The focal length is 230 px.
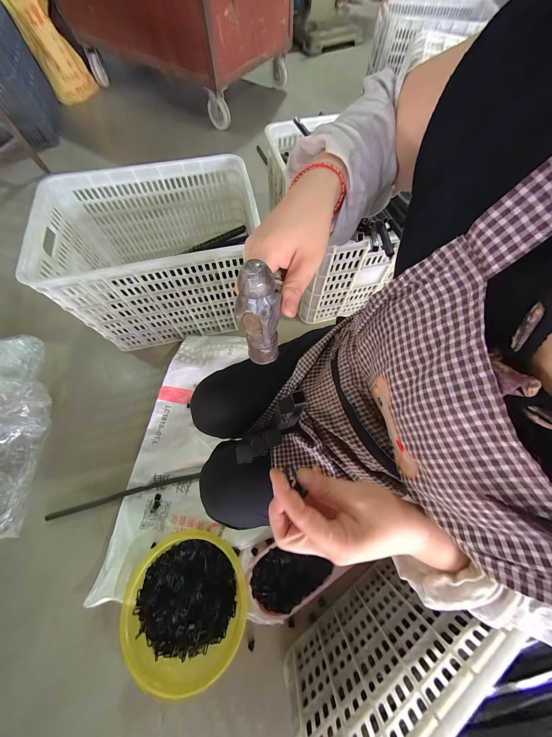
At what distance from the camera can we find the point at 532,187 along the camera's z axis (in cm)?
13.5

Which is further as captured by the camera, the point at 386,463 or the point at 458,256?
the point at 386,463

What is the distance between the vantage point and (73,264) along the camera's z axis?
763 millimetres

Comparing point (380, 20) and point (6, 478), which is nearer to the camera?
point (6, 478)

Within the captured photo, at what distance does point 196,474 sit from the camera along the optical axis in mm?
758

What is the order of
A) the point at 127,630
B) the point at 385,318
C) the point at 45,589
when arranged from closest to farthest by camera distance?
the point at 385,318, the point at 127,630, the point at 45,589

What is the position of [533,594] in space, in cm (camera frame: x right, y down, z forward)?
(15.6, 13.7, 14.1)

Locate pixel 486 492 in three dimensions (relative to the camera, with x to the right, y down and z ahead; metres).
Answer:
(0.137, 0.081, 0.152)

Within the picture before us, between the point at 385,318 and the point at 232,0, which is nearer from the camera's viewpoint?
the point at 385,318

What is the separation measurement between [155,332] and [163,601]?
0.783 meters

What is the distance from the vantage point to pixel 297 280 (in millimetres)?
207

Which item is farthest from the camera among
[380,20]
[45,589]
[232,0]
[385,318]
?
[380,20]

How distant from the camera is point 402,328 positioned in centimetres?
19.7

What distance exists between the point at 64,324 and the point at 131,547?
902 mm

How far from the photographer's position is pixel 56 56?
149.6cm

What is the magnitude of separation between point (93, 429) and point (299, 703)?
90.2 cm

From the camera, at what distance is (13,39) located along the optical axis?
1.327 m

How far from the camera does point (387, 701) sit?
1.245 feet

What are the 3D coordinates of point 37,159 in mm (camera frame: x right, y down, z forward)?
(-1375, -1206, 1348)

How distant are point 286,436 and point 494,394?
272 millimetres

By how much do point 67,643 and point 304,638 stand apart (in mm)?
636

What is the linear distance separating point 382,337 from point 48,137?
2.345 metres

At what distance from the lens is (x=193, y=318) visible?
83.8 cm
